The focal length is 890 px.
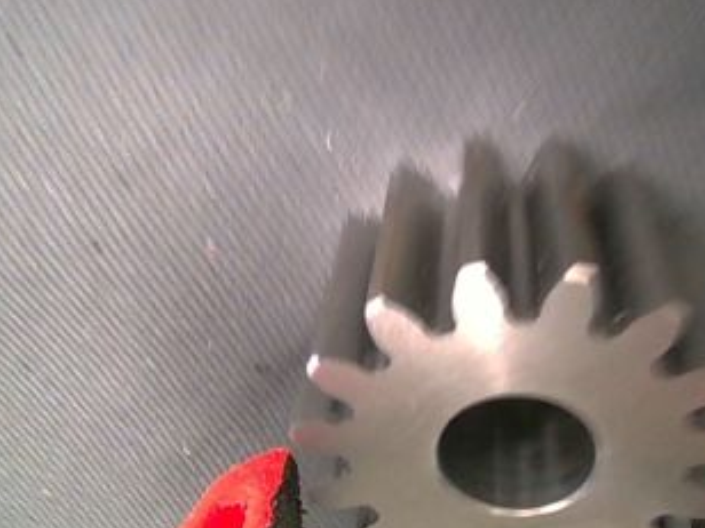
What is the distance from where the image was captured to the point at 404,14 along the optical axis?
8.2 cm

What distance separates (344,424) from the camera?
0.08 m

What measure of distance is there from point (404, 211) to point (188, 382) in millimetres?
39

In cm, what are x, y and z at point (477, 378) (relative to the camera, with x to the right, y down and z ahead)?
(1.1, 1.0, 7.5)

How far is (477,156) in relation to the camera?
88 millimetres

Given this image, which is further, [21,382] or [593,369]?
[21,382]

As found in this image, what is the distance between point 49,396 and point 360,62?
6.0 centimetres

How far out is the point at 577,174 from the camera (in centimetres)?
8.6

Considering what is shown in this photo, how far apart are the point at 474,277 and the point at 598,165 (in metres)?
0.03

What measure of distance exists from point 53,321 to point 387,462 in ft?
0.15

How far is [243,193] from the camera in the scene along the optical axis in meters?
0.09

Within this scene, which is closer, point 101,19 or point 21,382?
point 101,19

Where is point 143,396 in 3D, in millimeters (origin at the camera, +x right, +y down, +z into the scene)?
(-26, 16, 112)

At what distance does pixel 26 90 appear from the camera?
90mm

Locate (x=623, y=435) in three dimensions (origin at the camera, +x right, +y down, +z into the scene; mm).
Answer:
(24, 15, 77)

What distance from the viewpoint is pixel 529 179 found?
0.289ft

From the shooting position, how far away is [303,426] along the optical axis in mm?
81

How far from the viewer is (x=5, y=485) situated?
12.3 centimetres

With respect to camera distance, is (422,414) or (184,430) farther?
(184,430)

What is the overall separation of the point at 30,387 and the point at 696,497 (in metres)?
0.08

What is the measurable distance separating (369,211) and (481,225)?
1.7 centimetres
